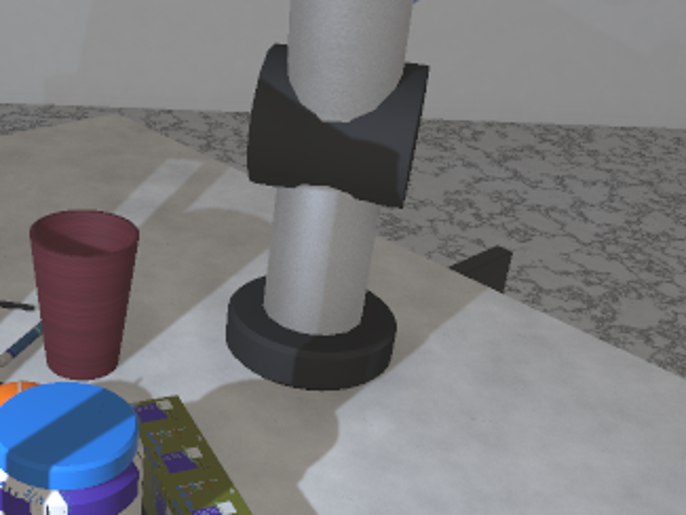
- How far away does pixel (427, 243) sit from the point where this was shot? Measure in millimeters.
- 2982 millimeters or so.
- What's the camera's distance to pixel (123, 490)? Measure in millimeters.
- Maybe 470 millimeters.
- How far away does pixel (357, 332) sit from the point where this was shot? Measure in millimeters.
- About 761 millimeters from the camera.
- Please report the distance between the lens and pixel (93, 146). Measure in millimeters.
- I'd estimate 1139 millimeters.
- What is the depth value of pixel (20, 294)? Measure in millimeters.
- About 806 millimeters.
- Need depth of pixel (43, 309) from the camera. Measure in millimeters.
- Somewhere near 685 millimeters.
